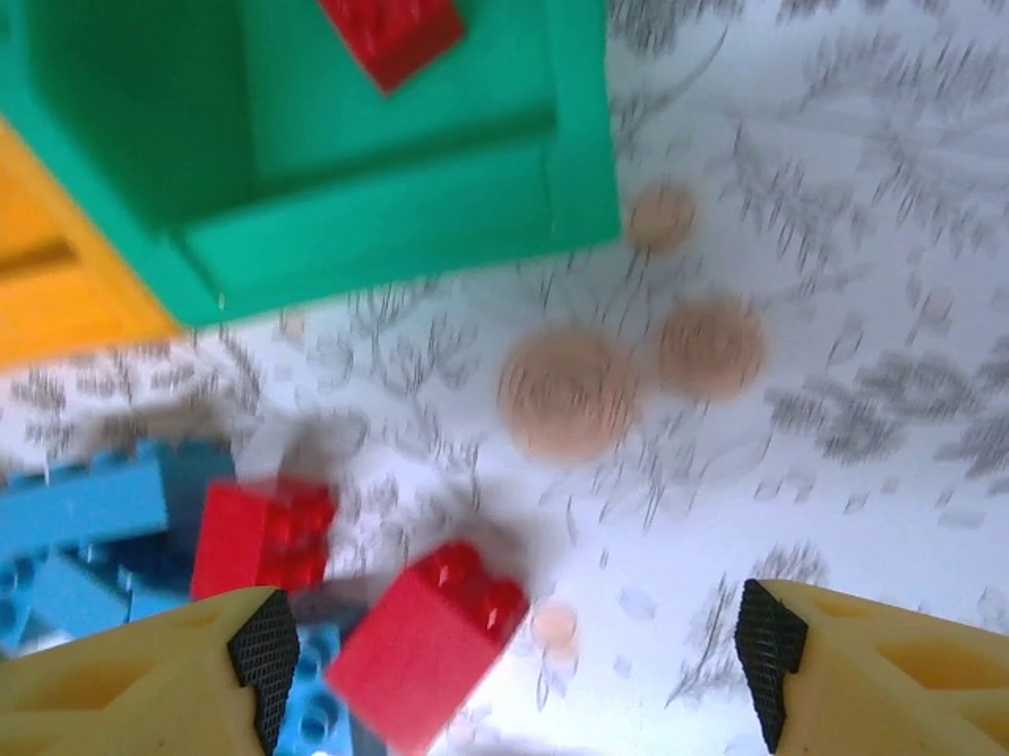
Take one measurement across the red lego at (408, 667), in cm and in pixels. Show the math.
Real span ≈ 4.7 cm
Edges: (364, 723), (484, 572)
Span in the image = sqrt((484 - 364)^2 + (723 - 572)^2) = 193 px
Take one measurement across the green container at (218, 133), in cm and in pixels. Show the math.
Real span ≈ 12.5 cm
Edges: (44, 163), (612, 163)
Span in the image = 612 - 44 = 568 px
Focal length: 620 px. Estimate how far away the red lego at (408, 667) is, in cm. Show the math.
Distance = focal length * real span / span in the image = 620 * 4.7 / 193 = 15.1 cm
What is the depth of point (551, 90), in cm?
17.9
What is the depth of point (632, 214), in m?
0.17
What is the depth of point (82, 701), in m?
0.07
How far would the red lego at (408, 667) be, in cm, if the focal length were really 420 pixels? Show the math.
Distance = focal length * real span / span in the image = 420 * 4.7 / 193 = 10.2 cm
